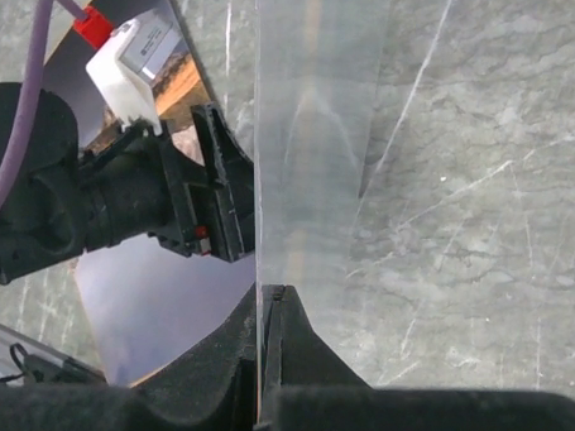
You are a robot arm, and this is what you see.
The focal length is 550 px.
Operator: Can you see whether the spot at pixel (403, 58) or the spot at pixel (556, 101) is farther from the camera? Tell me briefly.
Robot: The spot at pixel (403, 58), by depth.
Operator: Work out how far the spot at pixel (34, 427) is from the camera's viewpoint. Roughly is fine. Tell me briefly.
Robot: It's 32 mm away.
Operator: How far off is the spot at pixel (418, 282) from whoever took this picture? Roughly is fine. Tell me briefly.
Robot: It's about 393 mm away.
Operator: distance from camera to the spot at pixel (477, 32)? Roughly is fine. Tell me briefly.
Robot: That's 360 mm.
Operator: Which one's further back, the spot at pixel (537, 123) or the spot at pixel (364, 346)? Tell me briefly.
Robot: It would be the spot at pixel (364, 346).
